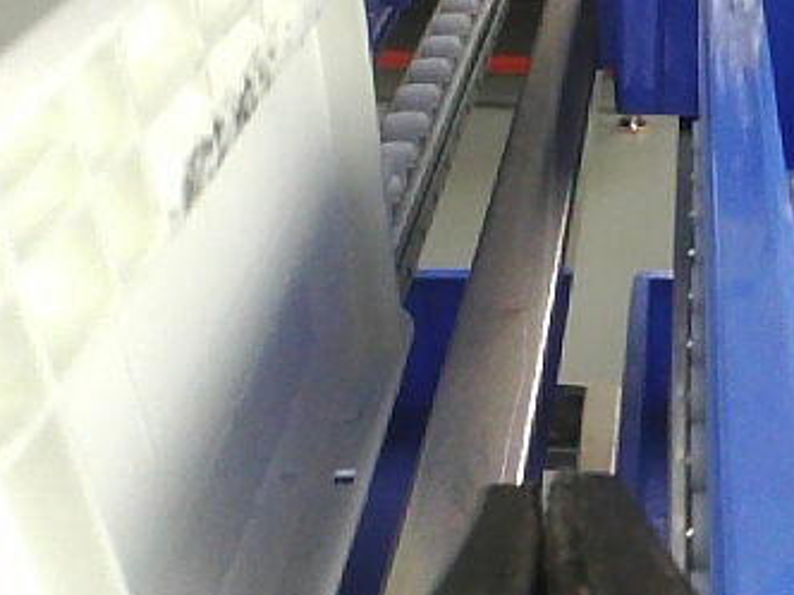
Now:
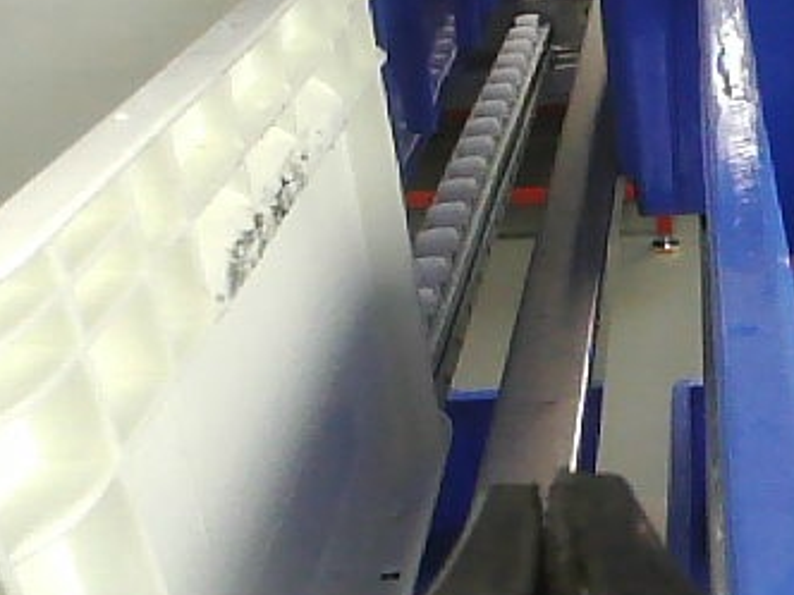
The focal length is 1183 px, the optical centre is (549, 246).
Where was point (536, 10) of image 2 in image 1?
out of view
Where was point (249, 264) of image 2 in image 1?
[207, 175]
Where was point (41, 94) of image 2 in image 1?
out of view
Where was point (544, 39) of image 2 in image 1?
out of view
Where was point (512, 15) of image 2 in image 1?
out of view
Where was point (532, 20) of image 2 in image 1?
out of view
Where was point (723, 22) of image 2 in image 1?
out of view
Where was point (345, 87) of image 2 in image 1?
out of view
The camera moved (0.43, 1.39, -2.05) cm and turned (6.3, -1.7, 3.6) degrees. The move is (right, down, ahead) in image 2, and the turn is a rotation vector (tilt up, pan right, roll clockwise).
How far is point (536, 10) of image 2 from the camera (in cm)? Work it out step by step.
Match in image 1: out of view, so can't triangulate
Depth by eye ≈ 109.6 cm
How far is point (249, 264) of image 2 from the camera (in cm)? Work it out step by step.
Match in image 1: (207, 175)
Lens distortion: small
Corrected for the turn = (207, 175) rotated by (-6.3, 1.7, -3.6) degrees = (245, 326)
Shift in y = 326 - 264 = 62 px
Pixels from centre = 326 - 246 = 80 px
Depth = (focal length * move down - pixels from centre * move ahead) / shift = (1183 * 1.39 - 80 * (-2.05)) / 62 = (1644.37 - (-164)) / 62 = 1808.37 / 62 = 29.2 cm
